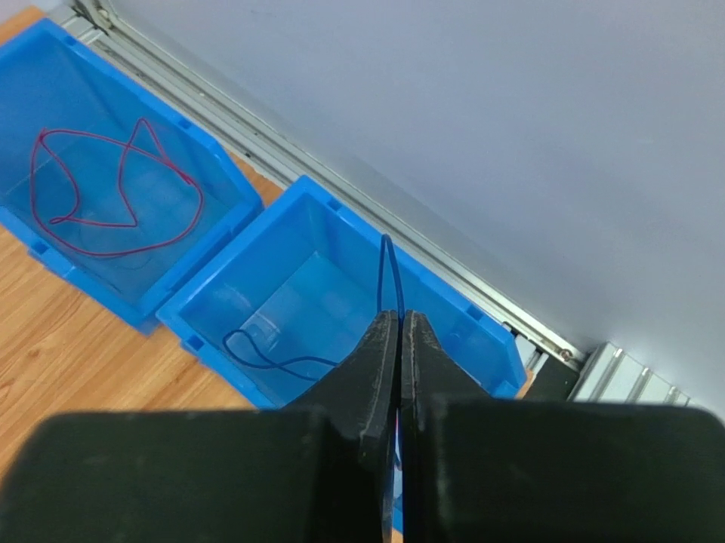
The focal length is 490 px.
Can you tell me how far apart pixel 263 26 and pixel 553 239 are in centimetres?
31.0

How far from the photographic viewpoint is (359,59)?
14.76 inches

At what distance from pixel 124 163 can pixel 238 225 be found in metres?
0.17

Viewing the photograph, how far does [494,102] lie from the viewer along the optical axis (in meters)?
0.31

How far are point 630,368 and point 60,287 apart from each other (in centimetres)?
54.2

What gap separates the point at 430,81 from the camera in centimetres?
33.8

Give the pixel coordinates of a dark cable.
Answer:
(399,283)

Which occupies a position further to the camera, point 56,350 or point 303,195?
point 56,350

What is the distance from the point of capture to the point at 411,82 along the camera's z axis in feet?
1.16

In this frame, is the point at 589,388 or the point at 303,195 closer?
the point at 303,195

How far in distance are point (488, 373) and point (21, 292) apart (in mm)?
429

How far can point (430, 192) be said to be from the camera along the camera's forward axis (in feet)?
1.48

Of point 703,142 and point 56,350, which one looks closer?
point 703,142

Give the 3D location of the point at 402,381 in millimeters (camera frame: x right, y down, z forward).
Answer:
(8, 21, 92)

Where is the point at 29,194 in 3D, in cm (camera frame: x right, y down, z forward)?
(-32.8, -7.6, 50.1)

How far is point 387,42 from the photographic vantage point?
0.34 m

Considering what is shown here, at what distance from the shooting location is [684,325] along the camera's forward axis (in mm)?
354

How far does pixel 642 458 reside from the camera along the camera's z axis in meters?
0.03
